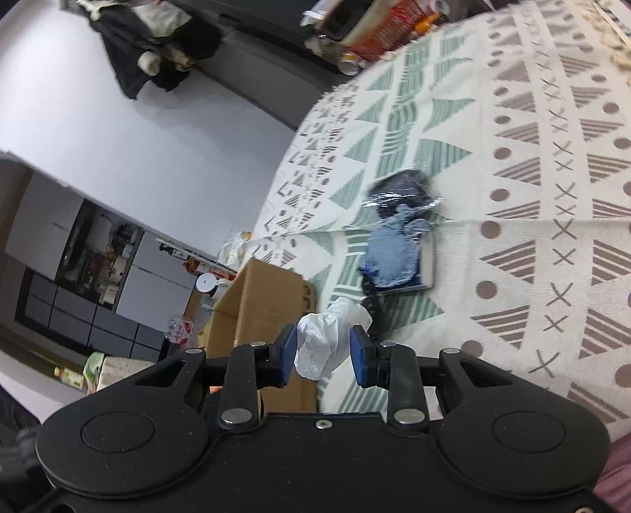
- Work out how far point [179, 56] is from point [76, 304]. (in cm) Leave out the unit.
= 260.1
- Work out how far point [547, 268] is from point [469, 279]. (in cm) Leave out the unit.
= 6.3
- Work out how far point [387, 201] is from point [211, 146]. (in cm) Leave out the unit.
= 144.5
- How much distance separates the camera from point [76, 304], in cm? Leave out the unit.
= 219.3
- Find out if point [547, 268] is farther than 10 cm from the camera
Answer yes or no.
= Yes
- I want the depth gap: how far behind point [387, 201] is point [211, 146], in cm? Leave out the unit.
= 115.8
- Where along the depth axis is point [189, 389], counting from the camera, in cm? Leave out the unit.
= 6.7
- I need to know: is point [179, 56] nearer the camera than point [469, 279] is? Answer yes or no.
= No
